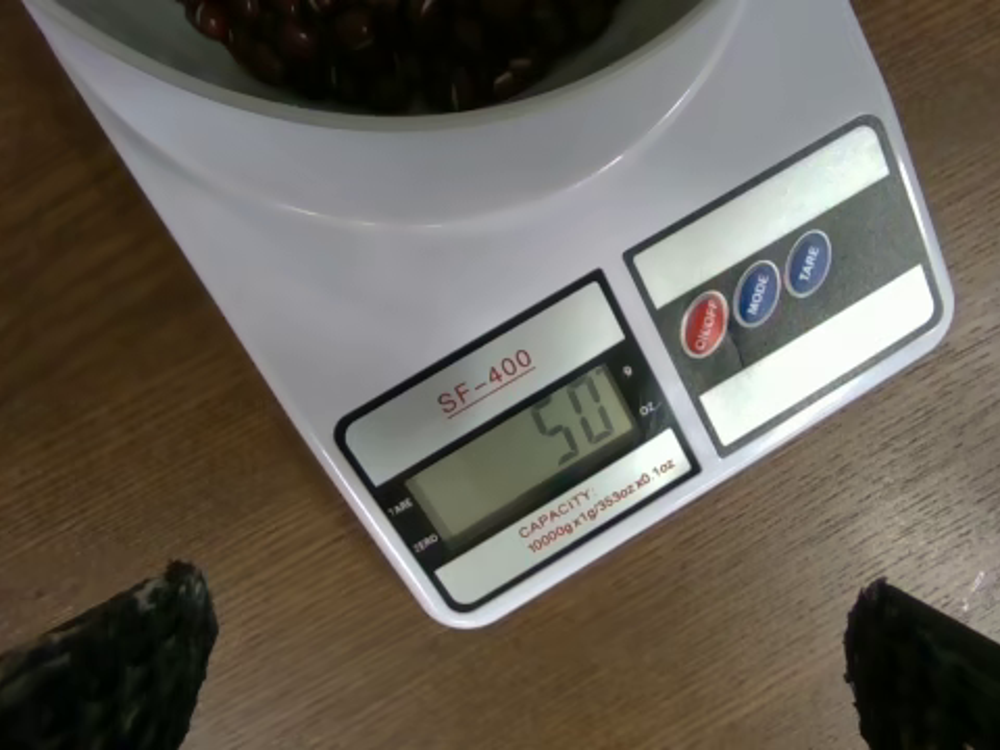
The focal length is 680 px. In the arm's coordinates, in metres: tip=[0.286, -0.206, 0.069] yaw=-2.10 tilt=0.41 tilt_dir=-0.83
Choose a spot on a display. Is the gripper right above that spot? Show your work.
Display: at (557, 438)
Where the gripper would land: (505, 504)
Error right in the picture ~ 0.012 m
Error up in the picture ~ 0.015 m
Picture right, in the arm's axes = (cos(yaw), sin(yaw)) = (cos(-2.10), sin(-2.10)) = (-0.505, -0.863)
Picture up, in the arm's axes = (-sin(yaw), cos(yaw)) = (0.863, -0.505)
Move = error right * picture right + error up * picture up = 0.012 * (-0.505, -0.863) + 0.015 * (0.863, -0.505) = (0.007, -0.018) m
Target = tip + move = (0.286, -0.206) + (0.007, -0.018) = (0.293, -0.224) m
Distance to move = sqrt(0.007**2 + (-0.018)**2) = 0.019 m
Lined up (within 0.02 m)? 0.019 < 0.02, so yes
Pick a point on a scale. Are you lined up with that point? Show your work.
Scale: at (563, 290)
Where the gripper would land: (505, 504)
Error right in the picture ~ 0.011 m
Error up in the picture ~ 0.048 m
Picture right, in the arm's axes = (cos(yaw), sin(yaw)) = (cos(-2.10), sin(-2.10)) = (-0.505, -0.863)
Picture up, in the arm's axes = (-sin(yaw), cos(yaw)) = (0.863, -0.505)
Move = error right * picture right + error up * picture up = 0.011 * (-0.505, -0.863) + 0.048 * (0.863, -0.505) = (0.036, -0.034) m
Target = tip + move = (0.286, -0.206) + (0.036, -0.034) = (0.322, -0.240) m
Distance to move = sqrt(0.036**2 + (-0.034)**2) = 0.050 m
Lined up (within 0.02 m)? 0.050 >= 0.02, so no
